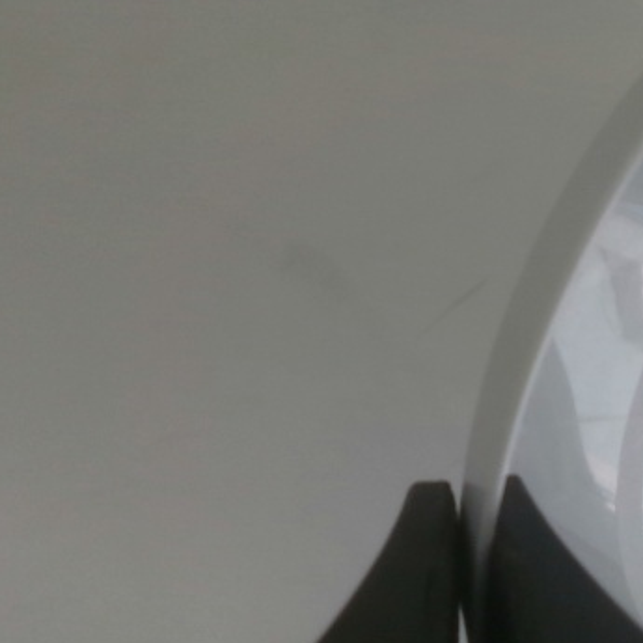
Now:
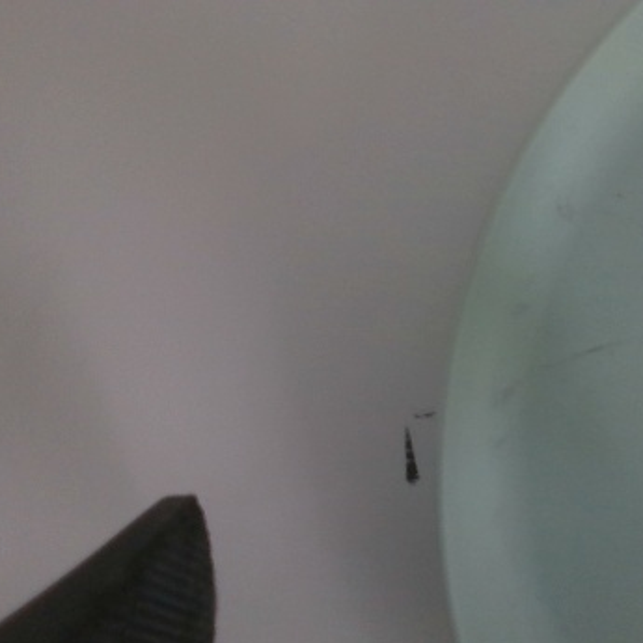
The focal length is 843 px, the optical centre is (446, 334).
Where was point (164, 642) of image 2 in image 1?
on the gripper
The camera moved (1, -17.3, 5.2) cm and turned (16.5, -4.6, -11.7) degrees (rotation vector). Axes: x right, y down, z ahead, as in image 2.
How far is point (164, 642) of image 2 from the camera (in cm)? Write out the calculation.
Match in image 1: it moves with the camera, so can't triangulate
Depth: about 10.1 cm
